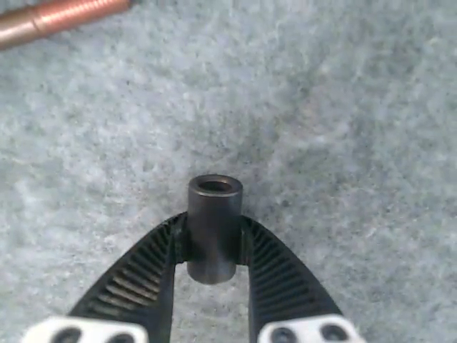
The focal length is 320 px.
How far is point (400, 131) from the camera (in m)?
0.122
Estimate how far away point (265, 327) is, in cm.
7.8
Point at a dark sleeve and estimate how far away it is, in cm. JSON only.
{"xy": [213, 208], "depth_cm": 10.6}
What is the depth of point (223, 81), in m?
0.118
